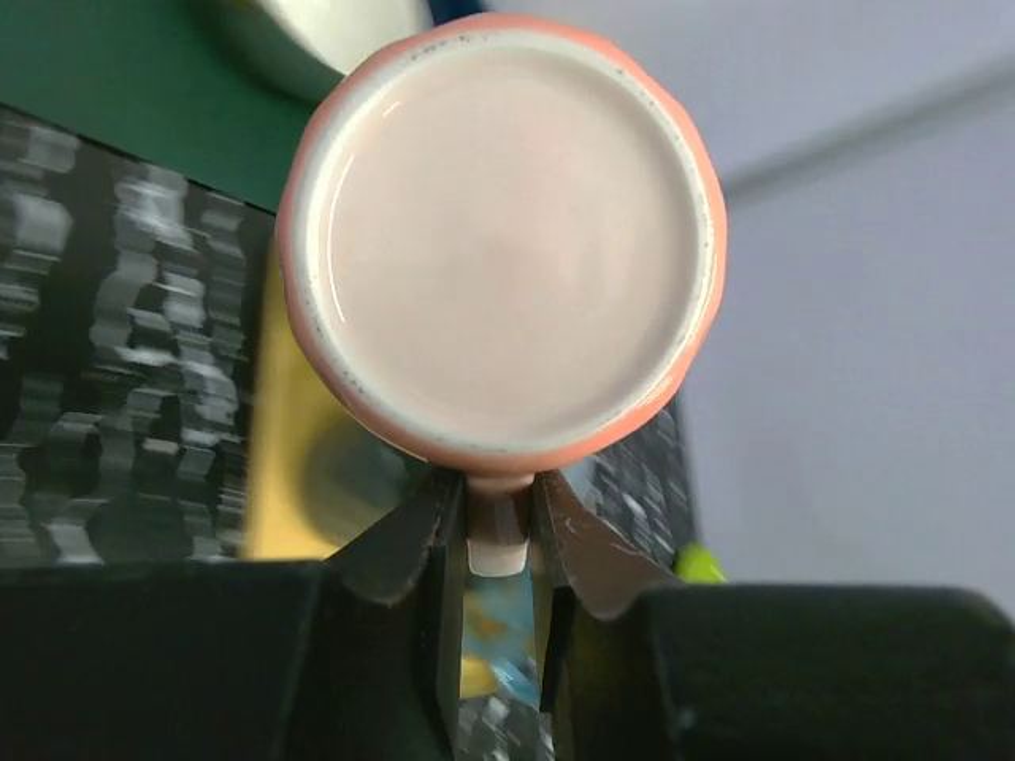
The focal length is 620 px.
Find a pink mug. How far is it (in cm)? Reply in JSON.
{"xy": [501, 229], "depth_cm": 10.5}
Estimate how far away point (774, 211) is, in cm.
90.1
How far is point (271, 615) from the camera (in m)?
0.033
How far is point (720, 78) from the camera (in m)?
0.734
